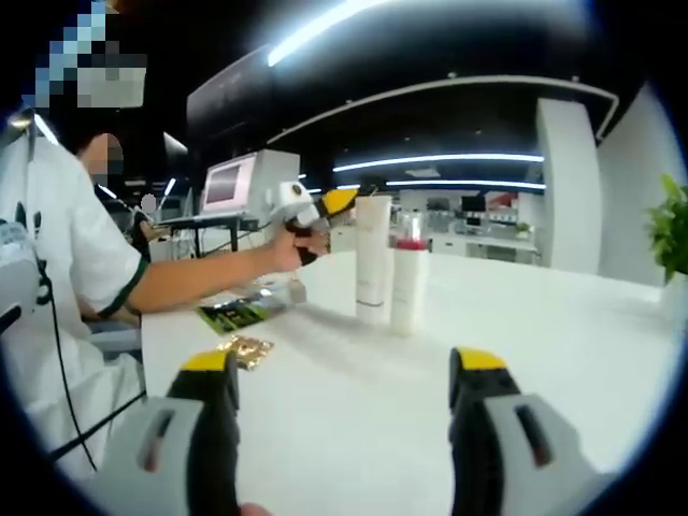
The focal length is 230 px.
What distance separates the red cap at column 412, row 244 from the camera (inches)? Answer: I'd say 10.7 inches.
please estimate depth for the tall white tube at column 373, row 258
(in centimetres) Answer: The depth is 31.2 centimetres.
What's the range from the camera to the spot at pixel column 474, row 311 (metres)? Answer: Its depth is about 0.353 metres.
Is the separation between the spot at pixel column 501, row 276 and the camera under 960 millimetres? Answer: Yes
